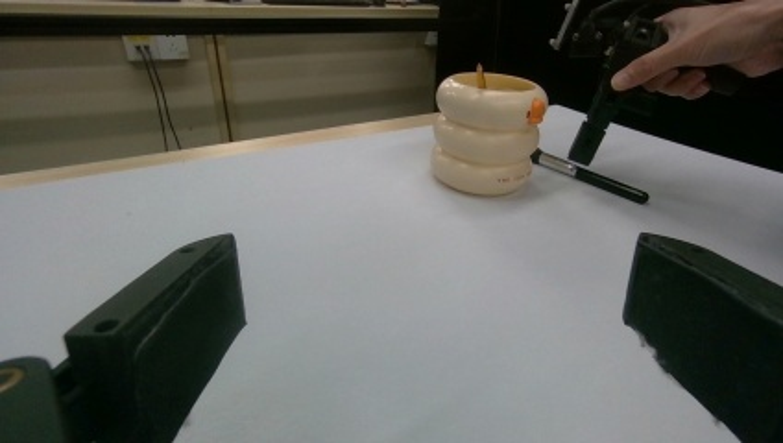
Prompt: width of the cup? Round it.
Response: The width across the cup works out to 4 in.

